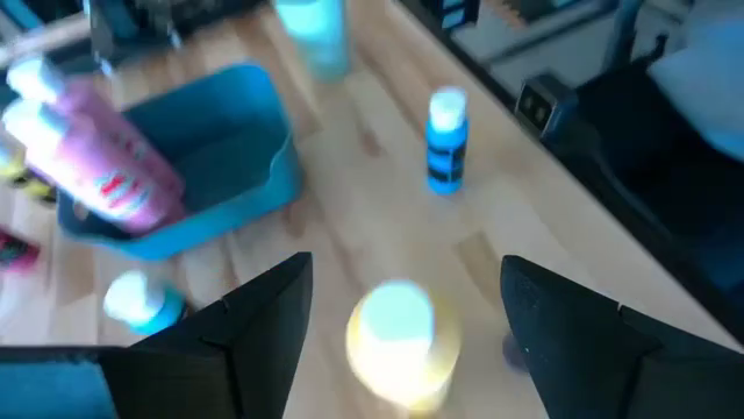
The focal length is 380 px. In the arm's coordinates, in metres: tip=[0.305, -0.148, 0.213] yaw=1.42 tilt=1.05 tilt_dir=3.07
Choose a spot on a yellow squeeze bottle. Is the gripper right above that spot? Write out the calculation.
Yellow squeeze bottle: at (400, 341)
Spot straight below the gripper: (415, 324)
Gap right in the picture ≈ -0.006 m
Gap up in the picture ≈ -0.006 m
Picture right, in the arm's axes = (cos(yaw), sin(yaw)) = (cos(1.42), sin(1.42)) = (0.150, 0.989)
Picture up, in the arm's axes = (-sin(yaw), cos(yaw)) = (-0.989, 0.150)
Move = gap right · picture right + gap up · picture up = -0.006 · (0.150, 0.989) + (-0.006) · (-0.989, 0.150) = (0.005, -0.007) m
Target = tip + move = (0.305, -0.148) + (0.005, -0.007) = (0.310, -0.155) m
Length of the move = √(0.005² + (-0.007)²) = 0.009 m
Lined up (within 0.02 m)? 0.009 < 0.02, so yes
